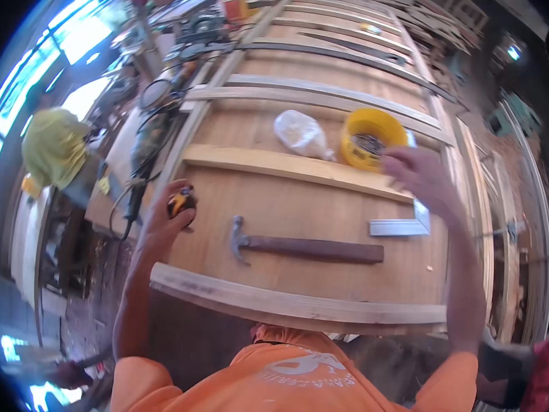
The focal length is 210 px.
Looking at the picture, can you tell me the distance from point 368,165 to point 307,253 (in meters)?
0.240

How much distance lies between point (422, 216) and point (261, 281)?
15.88 inches

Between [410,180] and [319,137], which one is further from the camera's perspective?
[319,137]

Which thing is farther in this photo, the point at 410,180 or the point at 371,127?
the point at 371,127

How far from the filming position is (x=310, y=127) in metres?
0.469

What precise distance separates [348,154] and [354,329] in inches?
15.67

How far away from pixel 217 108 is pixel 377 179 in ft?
1.647

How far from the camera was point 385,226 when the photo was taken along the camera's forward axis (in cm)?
43.7

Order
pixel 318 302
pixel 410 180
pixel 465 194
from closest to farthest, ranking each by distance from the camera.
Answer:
1. pixel 410 180
2. pixel 318 302
3. pixel 465 194

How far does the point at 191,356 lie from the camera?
1368 millimetres

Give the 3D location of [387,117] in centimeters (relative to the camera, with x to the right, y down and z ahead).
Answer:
(28.0, -22.8, 44.3)

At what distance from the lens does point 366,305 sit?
1.188ft

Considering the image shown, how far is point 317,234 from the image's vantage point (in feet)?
1.454

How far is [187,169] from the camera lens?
510 millimetres

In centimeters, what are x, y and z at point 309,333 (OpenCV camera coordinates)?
(8.9, 33.8, 48.1)

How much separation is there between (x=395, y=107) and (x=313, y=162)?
352mm

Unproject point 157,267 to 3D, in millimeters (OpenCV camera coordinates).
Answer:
(-270, 135, 414)

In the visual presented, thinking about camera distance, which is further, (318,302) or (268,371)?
(318,302)

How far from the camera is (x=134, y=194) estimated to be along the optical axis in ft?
1.792

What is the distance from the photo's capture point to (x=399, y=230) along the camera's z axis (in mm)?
428

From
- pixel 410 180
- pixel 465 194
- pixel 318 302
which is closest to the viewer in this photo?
pixel 410 180

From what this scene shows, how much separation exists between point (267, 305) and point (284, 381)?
15.3 centimetres

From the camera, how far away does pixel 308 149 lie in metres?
0.471
